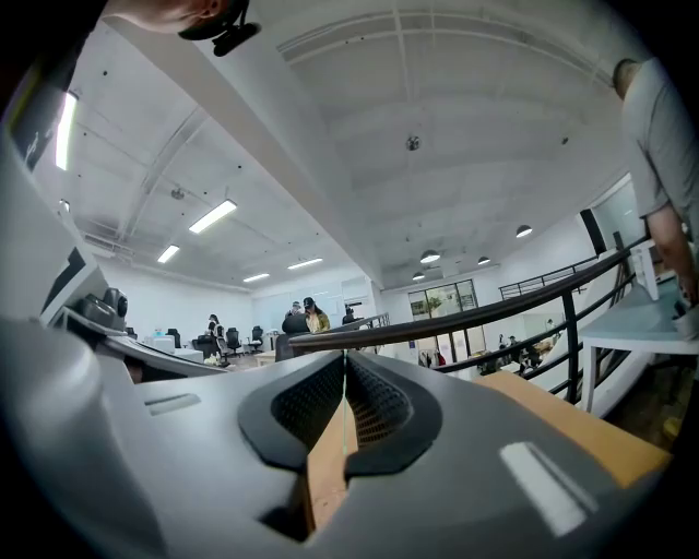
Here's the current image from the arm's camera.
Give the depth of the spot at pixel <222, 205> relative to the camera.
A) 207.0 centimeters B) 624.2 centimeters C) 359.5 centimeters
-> A) 207.0 centimeters
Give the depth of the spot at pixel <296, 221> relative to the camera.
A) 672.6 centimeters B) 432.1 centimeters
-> B) 432.1 centimeters
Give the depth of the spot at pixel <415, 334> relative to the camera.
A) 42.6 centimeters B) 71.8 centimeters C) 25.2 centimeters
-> B) 71.8 centimeters
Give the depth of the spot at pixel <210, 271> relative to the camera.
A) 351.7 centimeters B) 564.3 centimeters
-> B) 564.3 centimeters
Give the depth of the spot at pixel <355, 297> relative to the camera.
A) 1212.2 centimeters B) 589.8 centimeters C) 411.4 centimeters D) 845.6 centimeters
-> B) 589.8 centimeters
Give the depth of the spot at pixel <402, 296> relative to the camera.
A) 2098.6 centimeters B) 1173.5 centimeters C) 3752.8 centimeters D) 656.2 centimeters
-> D) 656.2 centimeters
